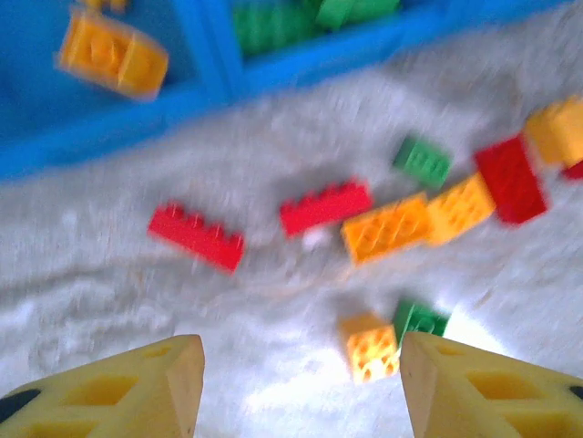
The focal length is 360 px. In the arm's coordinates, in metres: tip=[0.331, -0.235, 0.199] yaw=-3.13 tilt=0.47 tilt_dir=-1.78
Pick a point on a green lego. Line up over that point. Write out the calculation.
Green lego: at (417, 159)
Where the gripper would land: (274, 269)
Error right in the image ≈ 0.100 m
Error up in the image ≈ 0.079 m
Image right, in the arm's axes = (cos(yaw), sin(yaw)) = (cos(-3.13), sin(-3.13)) = (-1.000, -0.012)
Image up, in the arm's axes = (-sin(yaw), cos(yaw)) = (0.012, -1.000)
Move = error right × image right + error up × image up = 0.100 × (-1.000, -0.012) + 0.079 × (0.012, -1.000) = (-0.099, -0.080) m
Target = tip + move = (0.331, -0.235) + (-0.099, -0.080) = (0.232, -0.315) m
Distance to move = √((-0.099)² + (-0.080)²) = 0.127 m
Already lined up (within 0.02 m)? 0.127 ≥ 0.02, so no
